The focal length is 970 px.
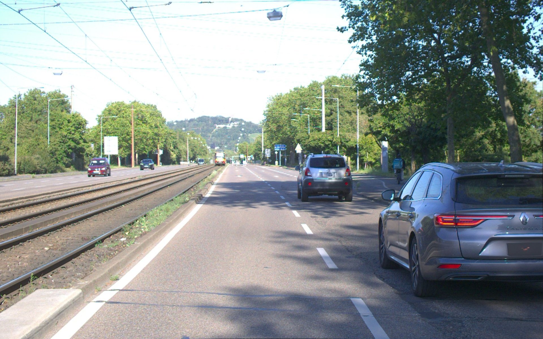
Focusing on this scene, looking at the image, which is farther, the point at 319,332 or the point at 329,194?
the point at 329,194

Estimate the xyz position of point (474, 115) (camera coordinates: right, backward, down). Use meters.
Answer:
(8.03, -38.10, -1.97)

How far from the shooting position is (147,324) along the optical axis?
29.0 feet

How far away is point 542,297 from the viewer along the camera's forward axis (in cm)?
879

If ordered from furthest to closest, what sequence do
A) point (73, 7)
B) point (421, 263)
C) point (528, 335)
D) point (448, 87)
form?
point (448, 87) → point (73, 7) → point (421, 263) → point (528, 335)

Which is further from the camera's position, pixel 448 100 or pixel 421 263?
pixel 448 100

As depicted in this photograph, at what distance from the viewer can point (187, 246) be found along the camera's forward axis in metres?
17.0

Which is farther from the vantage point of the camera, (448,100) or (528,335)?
(448,100)

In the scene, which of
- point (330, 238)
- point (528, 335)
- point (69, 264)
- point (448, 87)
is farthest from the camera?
point (448, 87)

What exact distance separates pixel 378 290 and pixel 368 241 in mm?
7004

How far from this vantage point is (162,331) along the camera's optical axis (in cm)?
854

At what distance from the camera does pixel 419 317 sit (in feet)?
31.2

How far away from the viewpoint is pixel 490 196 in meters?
9.10

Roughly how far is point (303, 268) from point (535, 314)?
4668 mm

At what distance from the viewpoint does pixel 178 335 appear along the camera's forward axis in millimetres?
8364

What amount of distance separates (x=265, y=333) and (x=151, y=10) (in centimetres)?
1912

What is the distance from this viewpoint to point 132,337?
8291 mm

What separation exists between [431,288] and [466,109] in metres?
29.3

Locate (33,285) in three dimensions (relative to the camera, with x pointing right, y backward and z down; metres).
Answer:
(-2.89, -11.82, 1.45)

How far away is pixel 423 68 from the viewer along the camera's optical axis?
3971cm

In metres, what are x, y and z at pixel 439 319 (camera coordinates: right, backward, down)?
(1.64, -9.33, 1.47)

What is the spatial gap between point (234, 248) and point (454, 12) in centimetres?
1900

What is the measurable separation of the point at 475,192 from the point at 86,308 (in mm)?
3925
